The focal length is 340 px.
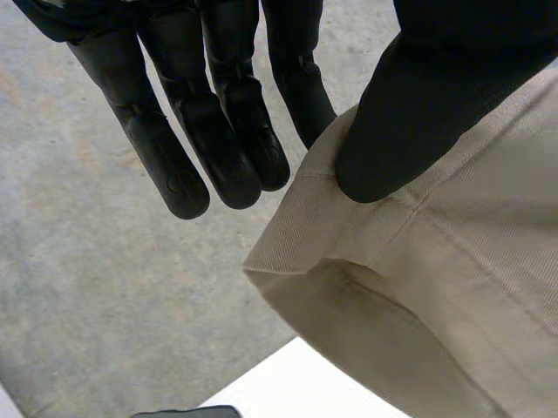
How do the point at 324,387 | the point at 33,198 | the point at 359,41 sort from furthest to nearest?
the point at 359,41 > the point at 33,198 > the point at 324,387

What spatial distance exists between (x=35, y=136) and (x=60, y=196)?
100 mm

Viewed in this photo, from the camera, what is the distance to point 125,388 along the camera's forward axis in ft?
1.77

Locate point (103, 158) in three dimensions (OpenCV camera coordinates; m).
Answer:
(-0.283, -0.085, 0.546)

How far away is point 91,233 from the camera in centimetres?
53.9

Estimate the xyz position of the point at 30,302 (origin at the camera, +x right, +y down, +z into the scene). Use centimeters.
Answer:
(-38.0, 13.8, 51.6)

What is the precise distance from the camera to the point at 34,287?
0.52 meters

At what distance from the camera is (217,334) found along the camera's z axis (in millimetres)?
577

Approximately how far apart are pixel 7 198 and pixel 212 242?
12.36 inches

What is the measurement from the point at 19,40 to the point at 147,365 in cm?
54.8

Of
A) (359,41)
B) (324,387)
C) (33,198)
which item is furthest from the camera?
(359,41)

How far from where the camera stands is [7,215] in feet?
1.68

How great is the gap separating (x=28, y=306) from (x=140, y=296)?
6.36 inches

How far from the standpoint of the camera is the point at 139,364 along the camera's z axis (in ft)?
1.80

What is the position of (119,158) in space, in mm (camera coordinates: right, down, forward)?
(-259, -88, 552)

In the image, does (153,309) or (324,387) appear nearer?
(324,387)

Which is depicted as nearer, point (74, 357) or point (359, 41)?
point (74, 357)

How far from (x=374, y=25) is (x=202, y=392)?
74.6 cm

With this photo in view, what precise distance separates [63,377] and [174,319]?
0.18 metres

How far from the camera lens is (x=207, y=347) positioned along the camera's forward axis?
1.879 ft

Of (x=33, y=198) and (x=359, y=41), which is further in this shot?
(x=359, y=41)

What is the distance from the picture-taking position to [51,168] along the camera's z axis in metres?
0.53

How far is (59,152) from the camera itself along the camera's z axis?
532mm
